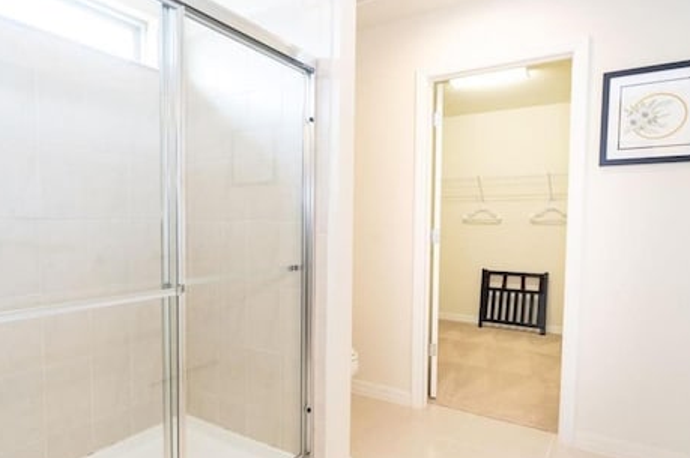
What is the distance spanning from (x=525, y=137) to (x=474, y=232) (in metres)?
1.11

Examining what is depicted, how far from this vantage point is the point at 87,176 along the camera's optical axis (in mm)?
1997

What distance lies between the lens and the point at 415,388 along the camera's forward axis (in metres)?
2.89

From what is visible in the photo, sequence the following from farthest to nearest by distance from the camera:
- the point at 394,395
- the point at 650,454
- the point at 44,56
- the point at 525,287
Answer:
1. the point at 525,287
2. the point at 394,395
3. the point at 650,454
4. the point at 44,56

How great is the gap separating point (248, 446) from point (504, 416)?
1575 mm

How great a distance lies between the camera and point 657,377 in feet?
7.60

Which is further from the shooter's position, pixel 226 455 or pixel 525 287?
pixel 525 287

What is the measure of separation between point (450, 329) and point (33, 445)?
3.91 metres

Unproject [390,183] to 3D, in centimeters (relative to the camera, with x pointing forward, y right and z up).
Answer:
(295, 27, 28)

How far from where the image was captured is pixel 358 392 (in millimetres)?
3082

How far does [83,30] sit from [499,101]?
3.80 meters

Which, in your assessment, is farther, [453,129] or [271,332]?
[453,129]

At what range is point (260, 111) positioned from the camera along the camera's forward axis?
2030mm

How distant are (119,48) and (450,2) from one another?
1804 mm

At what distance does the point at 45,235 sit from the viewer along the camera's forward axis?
1.87 meters

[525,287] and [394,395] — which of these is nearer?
[394,395]

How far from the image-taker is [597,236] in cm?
243

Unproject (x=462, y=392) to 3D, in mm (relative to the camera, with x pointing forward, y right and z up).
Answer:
(3140, 769, -1092)

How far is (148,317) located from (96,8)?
1418mm

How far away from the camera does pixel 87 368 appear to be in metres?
2.05

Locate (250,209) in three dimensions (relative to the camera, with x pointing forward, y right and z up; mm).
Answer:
(2034, -424, 86)

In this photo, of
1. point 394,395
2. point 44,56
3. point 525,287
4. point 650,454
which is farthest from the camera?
point 525,287

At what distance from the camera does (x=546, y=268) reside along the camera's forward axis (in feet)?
16.3
